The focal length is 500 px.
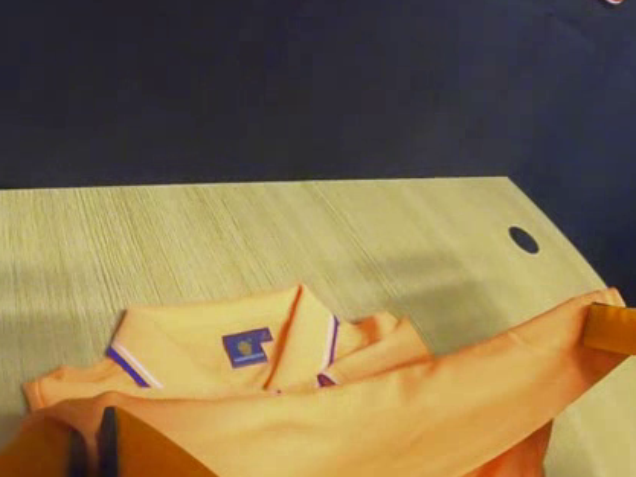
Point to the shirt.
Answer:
(337, 427)

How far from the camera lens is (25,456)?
0.319 feet

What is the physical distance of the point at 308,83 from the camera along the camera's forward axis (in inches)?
17.97

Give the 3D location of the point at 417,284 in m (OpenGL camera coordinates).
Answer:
(0.111, -0.055, -0.525)

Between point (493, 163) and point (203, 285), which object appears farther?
point (493, 163)

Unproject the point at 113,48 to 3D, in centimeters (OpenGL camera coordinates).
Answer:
(-14.9, 17.2, -33.1)

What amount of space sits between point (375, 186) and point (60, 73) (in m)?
0.443

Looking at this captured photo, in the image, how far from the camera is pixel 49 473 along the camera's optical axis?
3.64 inches

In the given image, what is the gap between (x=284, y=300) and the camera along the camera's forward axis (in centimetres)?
42.3

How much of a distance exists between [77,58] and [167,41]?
7.5 centimetres

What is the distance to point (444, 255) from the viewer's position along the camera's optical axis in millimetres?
591

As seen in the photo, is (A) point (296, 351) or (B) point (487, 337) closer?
(A) point (296, 351)

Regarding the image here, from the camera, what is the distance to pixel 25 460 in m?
0.095

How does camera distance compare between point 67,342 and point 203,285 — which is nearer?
point 67,342

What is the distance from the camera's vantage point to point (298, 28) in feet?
1.309

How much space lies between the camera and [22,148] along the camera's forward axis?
36.3 centimetres

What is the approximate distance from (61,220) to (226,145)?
0.187 meters

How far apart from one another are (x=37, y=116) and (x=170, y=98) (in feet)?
0.391
